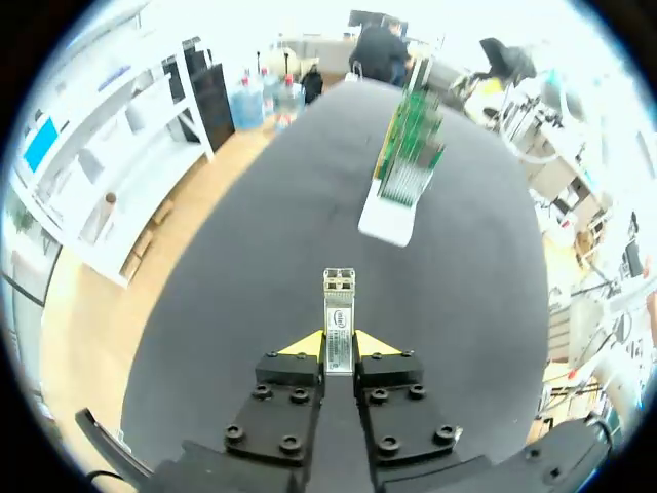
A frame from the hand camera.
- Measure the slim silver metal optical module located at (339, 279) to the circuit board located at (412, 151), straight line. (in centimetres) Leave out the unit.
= 18
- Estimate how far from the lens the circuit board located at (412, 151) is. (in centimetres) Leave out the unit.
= 22
